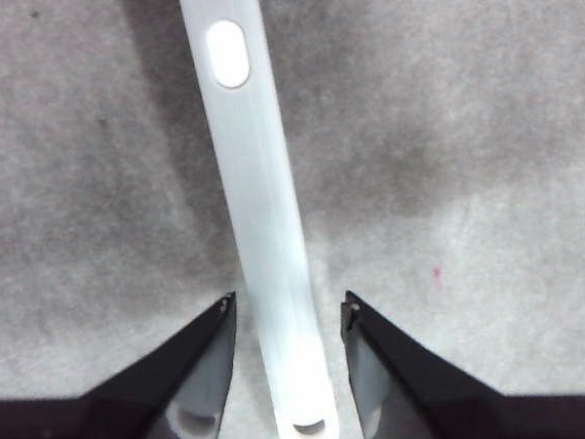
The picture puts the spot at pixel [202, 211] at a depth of 13.9 cm.
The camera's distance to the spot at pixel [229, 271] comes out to 14.2 cm.
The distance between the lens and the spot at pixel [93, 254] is 13.8 cm.
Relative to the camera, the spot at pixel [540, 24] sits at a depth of 13.7 cm.
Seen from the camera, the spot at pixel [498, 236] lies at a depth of 14.7 cm.
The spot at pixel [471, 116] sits 14.0 cm from the camera.
